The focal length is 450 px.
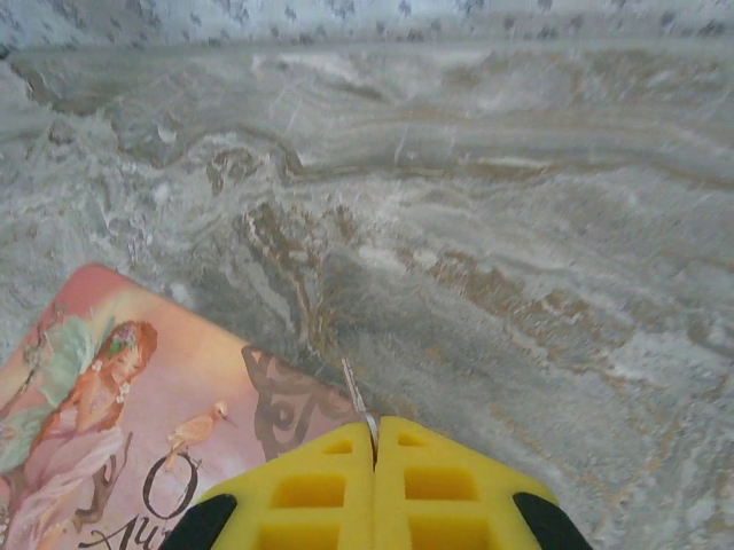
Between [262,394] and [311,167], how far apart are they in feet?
0.712

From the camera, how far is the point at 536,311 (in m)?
0.268

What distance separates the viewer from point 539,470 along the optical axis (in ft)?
0.767

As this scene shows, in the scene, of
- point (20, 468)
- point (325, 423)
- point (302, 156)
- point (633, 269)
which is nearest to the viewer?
point (325, 423)

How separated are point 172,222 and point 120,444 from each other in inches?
8.53

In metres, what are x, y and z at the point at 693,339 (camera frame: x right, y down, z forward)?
(0.175, 0.035, 0.240)

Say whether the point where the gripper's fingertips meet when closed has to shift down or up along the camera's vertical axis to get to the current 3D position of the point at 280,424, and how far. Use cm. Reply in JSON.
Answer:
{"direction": "down", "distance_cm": 2.7}

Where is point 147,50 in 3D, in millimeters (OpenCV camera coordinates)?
(-248, -250, 496)

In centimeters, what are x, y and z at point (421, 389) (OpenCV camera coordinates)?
(3.1, 6.8, 26.7)

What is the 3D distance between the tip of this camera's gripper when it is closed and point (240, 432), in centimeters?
11.5

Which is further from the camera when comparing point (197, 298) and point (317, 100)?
point (317, 100)

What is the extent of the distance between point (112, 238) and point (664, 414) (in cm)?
41.9

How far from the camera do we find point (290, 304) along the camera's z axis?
0.313m

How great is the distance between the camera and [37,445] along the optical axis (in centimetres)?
21.6

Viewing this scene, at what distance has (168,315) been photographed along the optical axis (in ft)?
0.734

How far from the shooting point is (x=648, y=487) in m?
0.219

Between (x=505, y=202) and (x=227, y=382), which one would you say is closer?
(x=227, y=382)

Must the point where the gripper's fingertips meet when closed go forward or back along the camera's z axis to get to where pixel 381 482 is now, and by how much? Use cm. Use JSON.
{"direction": "back", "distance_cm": 2.7}

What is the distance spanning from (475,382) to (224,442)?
0.142 m

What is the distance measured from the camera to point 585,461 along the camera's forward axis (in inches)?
9.06

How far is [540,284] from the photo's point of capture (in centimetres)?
27.4

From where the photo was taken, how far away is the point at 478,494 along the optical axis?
2.55 inches

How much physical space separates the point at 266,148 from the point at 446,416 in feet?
0.863

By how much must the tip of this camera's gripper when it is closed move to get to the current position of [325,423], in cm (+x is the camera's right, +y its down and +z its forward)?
(-1.9, 2.5, 8.7)

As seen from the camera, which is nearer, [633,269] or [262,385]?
[262,385]

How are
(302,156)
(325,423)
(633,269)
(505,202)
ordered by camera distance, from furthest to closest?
(302,156) → (505,202) → (633,269) → (325,423)

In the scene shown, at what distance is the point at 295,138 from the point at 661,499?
0.345m
